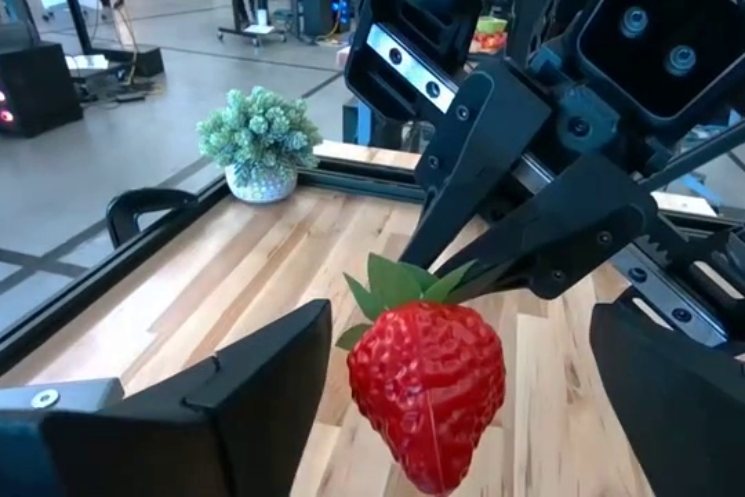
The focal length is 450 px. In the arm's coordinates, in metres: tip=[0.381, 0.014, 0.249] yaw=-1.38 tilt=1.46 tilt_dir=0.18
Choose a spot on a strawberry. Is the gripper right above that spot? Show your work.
Strawberry: pixel (428, 380)
Where the gripper would land: (463, 329)
Offset right in the image: about -0.011 m
Offset up in the image: about -0.029 m
Image right, in the arm's axes = (cos(yaw), sin(yaw)) = (cos(-1.38), sin(-1.38)) = (0.190, -0.982)
Image up, in the arm's axes = (-sin(yaw), cos(yaw)) = (0.982, 0.190)
Move = offset right * image right + offset up * image up = -0.011 * (0.190, -0.982) + (-0.029) * (0.982, 0.190) = (-0.031, 0.005) m
New position = tip + move = (0.381, 0.014) + (-0.031, 0.005) = (0.350, 0.019) m
Length of the move = sqrt((-0.031)^2 + 0.005^2) = 0.031 m
Lined up (within 0.02 m)? 0.031 >= 0.02, so no
